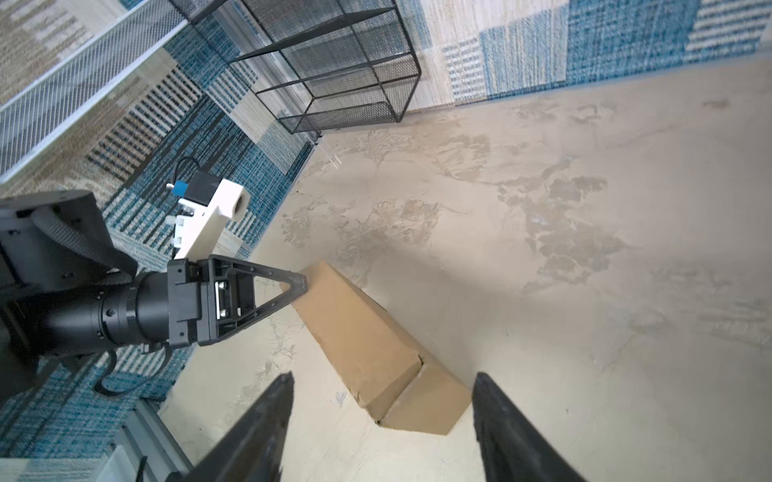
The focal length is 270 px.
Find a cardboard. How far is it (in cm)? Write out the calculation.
Position in the image: (411, 395)
Edges: (344, 384), (400, 325)
Apparent span = sqrt((400 - 344)^2 + (384 - 325)^2) = 81 px
Actual span: about 5.6 cm
Distance = focal length * actual span / apparent span = 270 * 5.6 / 81 = 18.7 cm
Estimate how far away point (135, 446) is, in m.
0.491
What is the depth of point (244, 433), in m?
0.068
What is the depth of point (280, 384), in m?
0.087
